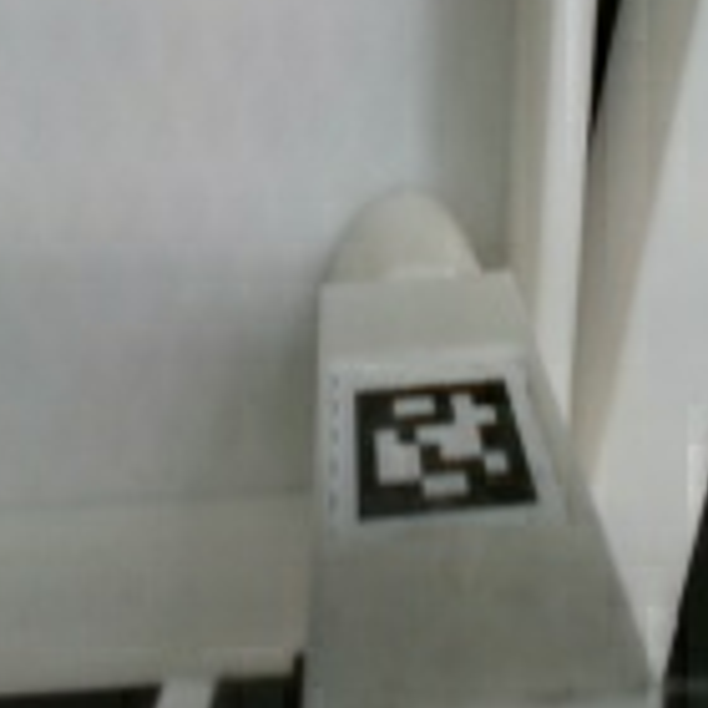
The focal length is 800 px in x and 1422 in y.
the slab at [144, 113] camera range:
0.15m
the leg at [457, 467] camera range:
0.08m
pixel [240, 432] camera range:
0.16m
pixel [488, 452] camera range:
0.09m
pixel [149, 214] camera range:
0.15m
pixel [255, 179] camera range:
0.15m
